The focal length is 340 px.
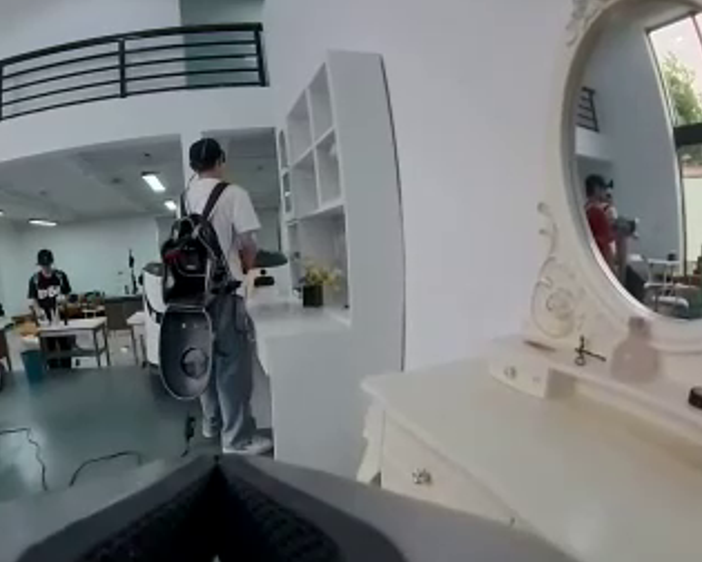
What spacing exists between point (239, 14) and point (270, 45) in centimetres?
109.0

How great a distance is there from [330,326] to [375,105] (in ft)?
3.072

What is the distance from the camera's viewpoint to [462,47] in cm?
96.5

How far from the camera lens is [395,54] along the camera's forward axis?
128.4 centimetres

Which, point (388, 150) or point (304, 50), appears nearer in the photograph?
point (388, 150)

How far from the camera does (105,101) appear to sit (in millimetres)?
2546

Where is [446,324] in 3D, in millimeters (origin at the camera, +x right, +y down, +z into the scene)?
(336, 148, 1239)

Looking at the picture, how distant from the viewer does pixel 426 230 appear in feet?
4.323

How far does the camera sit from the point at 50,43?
2255 mm

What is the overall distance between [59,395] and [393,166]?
3069 mm

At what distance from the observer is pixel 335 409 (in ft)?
4.729

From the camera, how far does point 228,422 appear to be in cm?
163.6

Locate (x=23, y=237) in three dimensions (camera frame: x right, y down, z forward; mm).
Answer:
(-5447, -845, 3902)

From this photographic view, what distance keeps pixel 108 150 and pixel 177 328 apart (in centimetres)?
276.9

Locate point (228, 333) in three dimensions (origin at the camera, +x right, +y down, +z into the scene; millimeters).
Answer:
(-582, 260, 1561)

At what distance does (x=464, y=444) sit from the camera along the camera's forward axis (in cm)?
58.4

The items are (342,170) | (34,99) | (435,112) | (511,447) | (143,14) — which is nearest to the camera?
(511,447)

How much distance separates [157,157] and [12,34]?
2389 millimetres

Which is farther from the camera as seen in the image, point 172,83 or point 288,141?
point 172,83

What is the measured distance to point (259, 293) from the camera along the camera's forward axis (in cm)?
252.3

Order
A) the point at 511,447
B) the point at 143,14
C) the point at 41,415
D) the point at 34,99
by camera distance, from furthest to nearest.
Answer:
the point at 143,14 > the point at 34,99 > the point at 41,415 > the point at 511,447

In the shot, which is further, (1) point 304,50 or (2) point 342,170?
(1) point 304,50

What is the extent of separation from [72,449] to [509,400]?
86.89 inches
